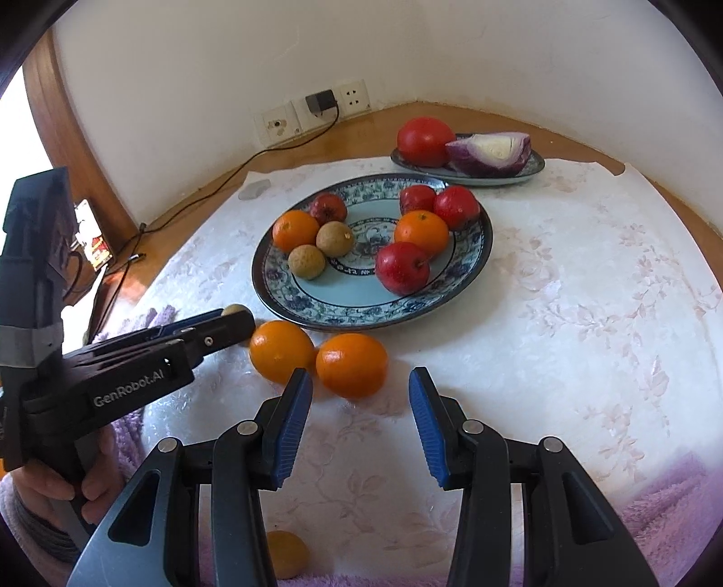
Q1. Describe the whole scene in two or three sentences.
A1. A table in the corner of a room is covered with a pale cloth and holds a patterned plate of round fruit, with more fruit lying beside it and a smaller dish of produce behind. Black gripper jaws reach in from the bottom, and a hand on the left holds a second gripper. Wall sockets with a plugged-in cable are visible against the white wall at the back.

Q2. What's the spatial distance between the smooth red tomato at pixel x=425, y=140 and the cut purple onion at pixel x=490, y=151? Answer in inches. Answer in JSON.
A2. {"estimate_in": 3.2}

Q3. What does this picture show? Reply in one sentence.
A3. Plates of fruit and vegetables sit on a pale table covering, with black gripper jaws in the foreground and another gripper held by a hand on the left.

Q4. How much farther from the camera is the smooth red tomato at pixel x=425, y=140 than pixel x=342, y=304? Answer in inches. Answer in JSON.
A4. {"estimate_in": 2.8}

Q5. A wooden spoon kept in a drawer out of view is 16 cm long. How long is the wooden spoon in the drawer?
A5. 16 cm long

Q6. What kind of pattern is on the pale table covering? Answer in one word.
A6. Floral

